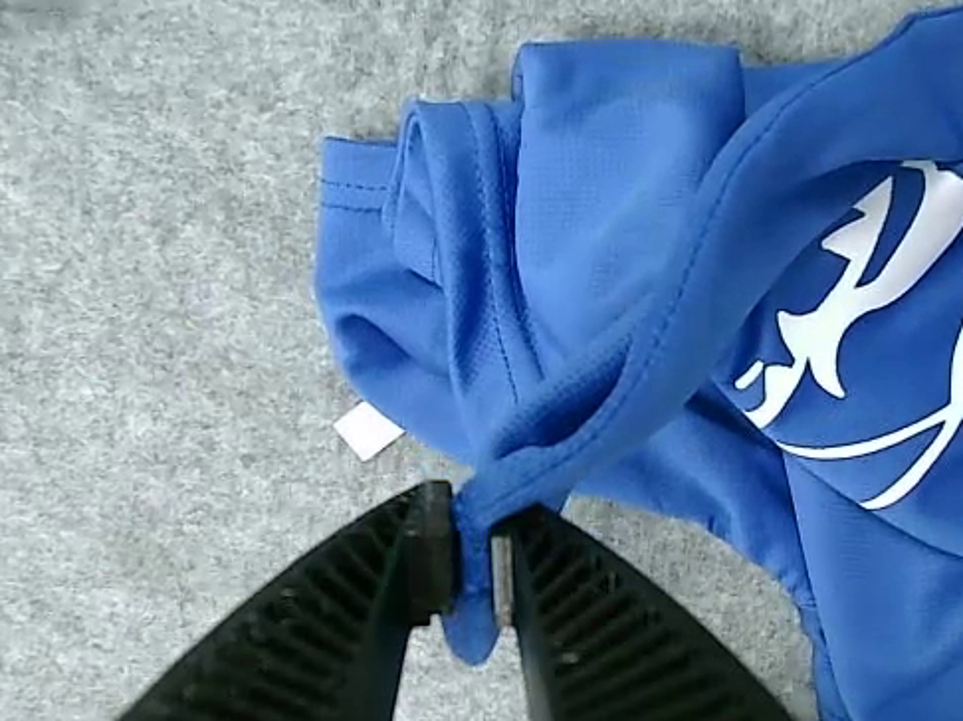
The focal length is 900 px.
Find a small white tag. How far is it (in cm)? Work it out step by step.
Location: (367, 428)
Edge pixels: (350, 410), (384, 449)
Apparent span = sqrt((384 - 350)^2 + (449 - 410)^2) = 52 px
True span ≈ 1.5 cm
Distance = focal length * true span / apparent span = 900 * 1.5 / 52 = 26.0 cm
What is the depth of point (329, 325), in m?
0.232
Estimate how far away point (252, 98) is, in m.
0.236
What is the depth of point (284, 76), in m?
0.235
